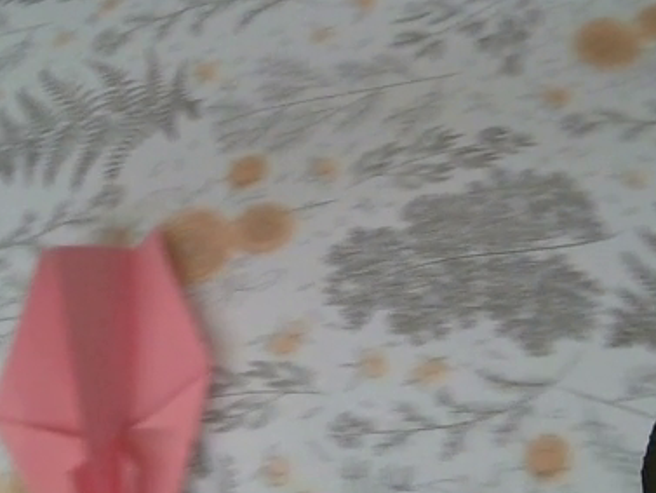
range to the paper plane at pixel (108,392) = 341 millimeters
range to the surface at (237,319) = 368 millimeters
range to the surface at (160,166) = 408 millimeters
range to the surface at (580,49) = 418 millimeters
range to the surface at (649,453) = 97 millimeters
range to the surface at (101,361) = 345 millimeters
